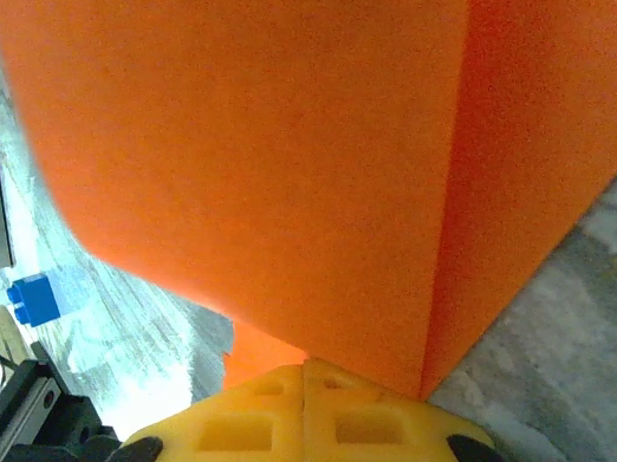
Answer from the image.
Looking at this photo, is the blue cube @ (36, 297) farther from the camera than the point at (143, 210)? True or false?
True.

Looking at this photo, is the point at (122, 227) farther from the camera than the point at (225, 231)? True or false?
True.

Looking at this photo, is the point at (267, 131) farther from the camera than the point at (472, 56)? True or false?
True.

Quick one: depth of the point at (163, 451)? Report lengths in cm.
About 6.2 cm.

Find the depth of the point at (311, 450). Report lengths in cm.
About 6.2 cm.

